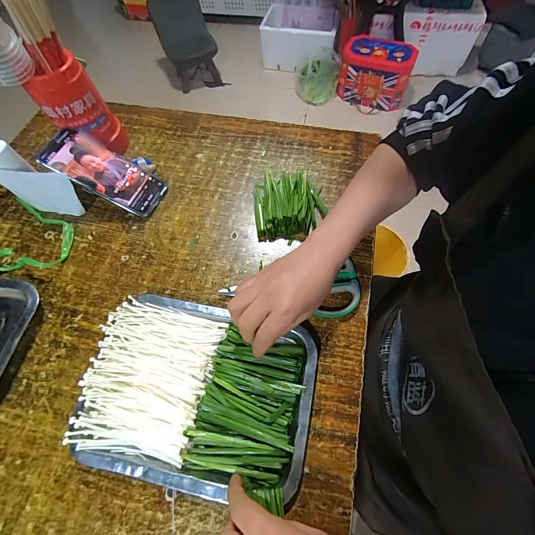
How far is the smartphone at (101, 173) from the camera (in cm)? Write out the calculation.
Edge pixels: (48, 141), (160, 202)
Physical size parallel to the image plane ≈ 20.1 cm
Apparent size = √((160 − 48)² + (202 − 141)²) = 128 px
Focal length ≈ 290 px
Depth = focal length × physical size ÷ apparent size = 290 × 20.1 ÷ 128 = 45.5 cm
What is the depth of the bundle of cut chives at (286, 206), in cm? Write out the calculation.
Edge pixels: (253, 209), (327, 209)
Physical size parallel to the image plane ≈ 11.8 cm
Apparent size = 327 − 253 = 74 px
Depth = focal length × physical size ÷ apparent size = 290 × 11.8 ÷ 74 = 46.2 cm
